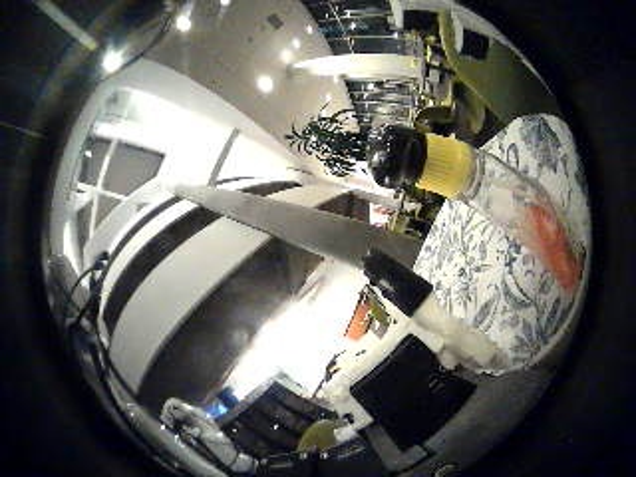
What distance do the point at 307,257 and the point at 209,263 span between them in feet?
6.077

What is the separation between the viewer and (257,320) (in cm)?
247.4

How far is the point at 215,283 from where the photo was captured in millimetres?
1598

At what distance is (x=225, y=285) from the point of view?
66.77 inches

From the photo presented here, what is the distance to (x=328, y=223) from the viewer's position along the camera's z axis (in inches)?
75.68

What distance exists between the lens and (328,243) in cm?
186.8

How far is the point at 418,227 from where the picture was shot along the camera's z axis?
2540 millimetres

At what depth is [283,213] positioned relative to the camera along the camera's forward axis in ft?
7.141

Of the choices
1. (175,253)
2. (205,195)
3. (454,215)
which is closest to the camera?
(454,215)

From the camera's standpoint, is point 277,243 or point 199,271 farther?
point 277,243

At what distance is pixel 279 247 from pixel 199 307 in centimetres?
141.6

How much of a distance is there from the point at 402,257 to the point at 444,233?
1270 mm

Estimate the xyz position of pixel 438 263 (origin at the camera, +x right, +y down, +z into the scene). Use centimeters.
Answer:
(39.0, 9.2, 39.6)

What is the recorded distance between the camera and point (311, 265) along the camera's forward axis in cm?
342.3

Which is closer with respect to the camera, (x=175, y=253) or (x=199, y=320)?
(x=199, y=320)

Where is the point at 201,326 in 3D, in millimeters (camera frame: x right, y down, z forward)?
(-1468, 1197, 1472)

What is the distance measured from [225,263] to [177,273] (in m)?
0.784

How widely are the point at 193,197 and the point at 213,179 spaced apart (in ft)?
2.376

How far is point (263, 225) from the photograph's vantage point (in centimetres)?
225.2

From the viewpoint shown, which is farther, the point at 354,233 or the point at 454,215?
the point at 354,233

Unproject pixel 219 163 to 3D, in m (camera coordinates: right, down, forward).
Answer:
(-2.537, -1.873, 3.401)

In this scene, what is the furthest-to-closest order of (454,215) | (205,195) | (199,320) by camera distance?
(205,195) > (199,320) > (454,215)

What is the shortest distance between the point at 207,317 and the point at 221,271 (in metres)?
0.645
